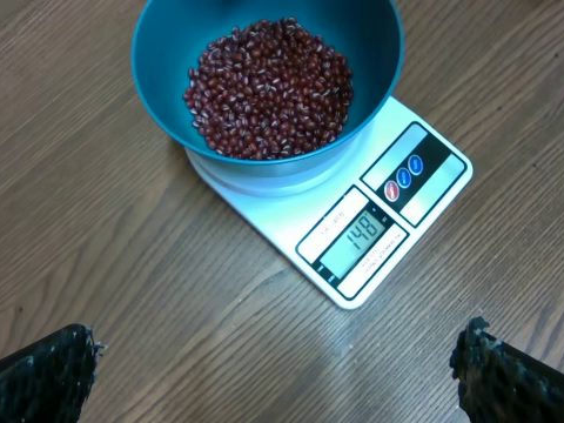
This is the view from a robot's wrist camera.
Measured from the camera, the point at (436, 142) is 0.30 meters away.
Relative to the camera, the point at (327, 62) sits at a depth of 0.29 meters.
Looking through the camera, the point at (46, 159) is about 0.33 meters away.
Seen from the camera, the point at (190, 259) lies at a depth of 0.30 meters.
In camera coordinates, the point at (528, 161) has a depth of 0.31 meters.
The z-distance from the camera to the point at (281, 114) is 0.27 meters.
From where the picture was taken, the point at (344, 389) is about 0.27 meters away.
